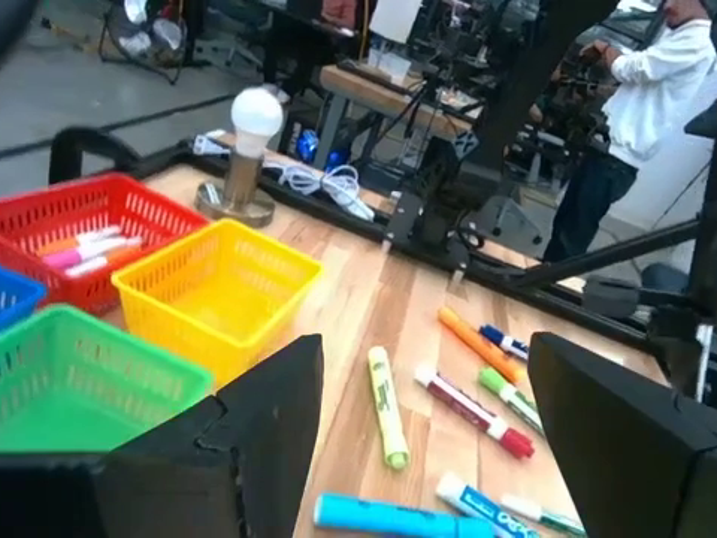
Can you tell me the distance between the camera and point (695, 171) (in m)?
3.89

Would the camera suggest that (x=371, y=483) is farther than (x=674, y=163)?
No

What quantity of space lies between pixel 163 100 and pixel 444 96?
2436mm

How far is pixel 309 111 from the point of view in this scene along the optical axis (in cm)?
273.6

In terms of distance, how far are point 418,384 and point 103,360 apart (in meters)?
0.26

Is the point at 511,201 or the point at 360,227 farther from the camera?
the point at 511,201

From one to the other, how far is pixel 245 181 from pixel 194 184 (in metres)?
0.09

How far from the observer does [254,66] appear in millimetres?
4903

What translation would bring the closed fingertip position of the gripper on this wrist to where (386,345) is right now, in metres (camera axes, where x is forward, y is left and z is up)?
(0.375, -0.011, -0.057)

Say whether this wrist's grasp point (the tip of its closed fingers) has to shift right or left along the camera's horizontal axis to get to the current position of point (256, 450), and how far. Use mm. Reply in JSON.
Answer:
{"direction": "left", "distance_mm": 30}

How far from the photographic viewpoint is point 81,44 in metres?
4.05

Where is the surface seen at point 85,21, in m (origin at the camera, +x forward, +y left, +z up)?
(4.239, 2.314, 2.104)

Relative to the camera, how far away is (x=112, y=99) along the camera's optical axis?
3310 millimetres

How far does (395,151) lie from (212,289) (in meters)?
2.98

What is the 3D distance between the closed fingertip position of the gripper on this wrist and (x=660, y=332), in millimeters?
261

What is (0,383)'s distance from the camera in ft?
0.93

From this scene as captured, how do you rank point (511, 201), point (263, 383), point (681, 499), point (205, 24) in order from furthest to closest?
1. point (205, 24)
2. point (511, 201)
3. point (263, 383)
4. point (681, 499)

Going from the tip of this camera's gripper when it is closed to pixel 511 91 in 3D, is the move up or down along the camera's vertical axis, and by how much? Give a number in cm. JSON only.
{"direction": "up", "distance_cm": 22.2}

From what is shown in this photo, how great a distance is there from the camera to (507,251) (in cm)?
82.0

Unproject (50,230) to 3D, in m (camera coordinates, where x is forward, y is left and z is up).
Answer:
(0.431, 0.266, 0.033)

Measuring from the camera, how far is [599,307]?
0.31 metres

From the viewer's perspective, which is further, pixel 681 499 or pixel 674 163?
pixel 674 163

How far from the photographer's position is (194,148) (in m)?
0.69

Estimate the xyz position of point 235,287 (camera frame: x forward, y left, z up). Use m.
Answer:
(0.480, 0.120, -0.018)

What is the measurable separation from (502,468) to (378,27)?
196.0 cm

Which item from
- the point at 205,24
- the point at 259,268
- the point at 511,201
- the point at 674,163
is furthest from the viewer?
the point at 205,24

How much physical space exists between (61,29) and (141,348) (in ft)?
16.15
